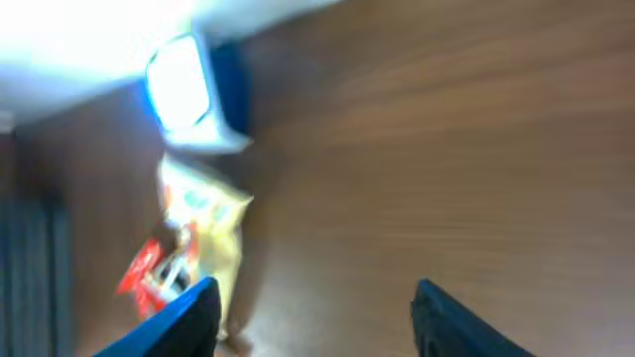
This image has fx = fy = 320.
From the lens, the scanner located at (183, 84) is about 35.6 centimetres away.
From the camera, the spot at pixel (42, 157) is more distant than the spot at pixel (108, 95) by 16.8 centimetres.
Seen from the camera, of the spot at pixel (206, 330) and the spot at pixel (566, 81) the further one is the spot at pixel (566, 81).
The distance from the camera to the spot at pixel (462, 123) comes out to 27.4 centimetres.
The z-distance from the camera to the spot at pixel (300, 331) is 35.8 centimetres.
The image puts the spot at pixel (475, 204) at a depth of 26.8 centimetres.
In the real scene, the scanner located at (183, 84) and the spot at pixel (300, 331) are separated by 30.4 centimetres, point to point.
